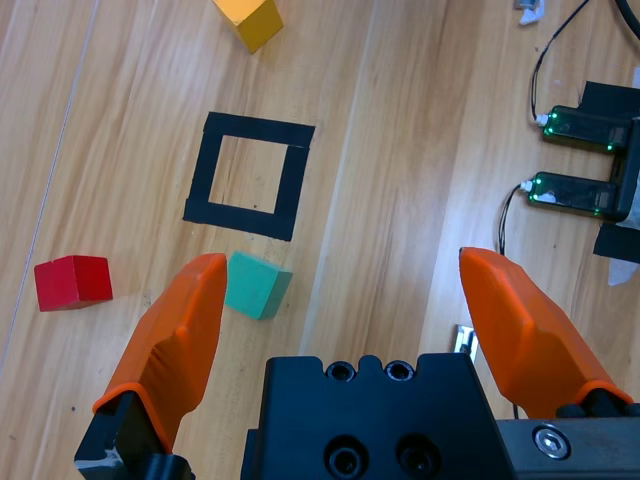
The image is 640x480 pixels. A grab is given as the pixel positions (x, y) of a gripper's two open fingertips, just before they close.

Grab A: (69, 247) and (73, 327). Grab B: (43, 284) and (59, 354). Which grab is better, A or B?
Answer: A

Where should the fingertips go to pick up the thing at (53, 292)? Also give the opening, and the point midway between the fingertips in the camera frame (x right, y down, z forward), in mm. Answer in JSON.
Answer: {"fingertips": [[81, 251], [91, 315]], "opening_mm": 59, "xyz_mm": [-211, 36, 355]}

